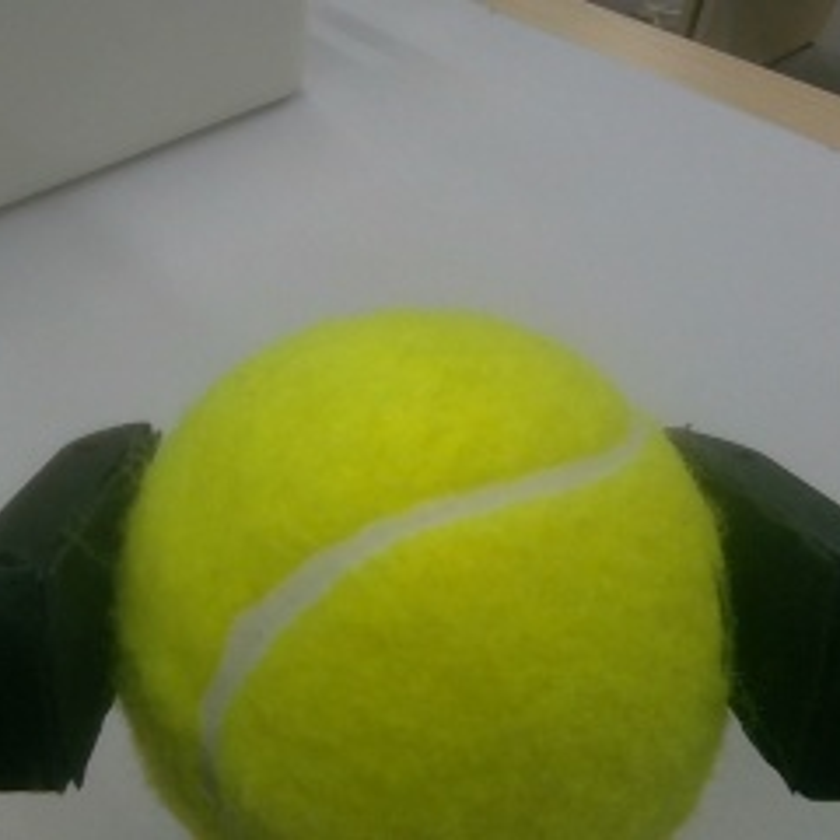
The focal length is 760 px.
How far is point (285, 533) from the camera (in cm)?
6.7
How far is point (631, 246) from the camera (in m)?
0.290
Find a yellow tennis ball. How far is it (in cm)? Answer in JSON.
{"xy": [421, 617], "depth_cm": 6.2}
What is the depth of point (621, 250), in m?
0.289
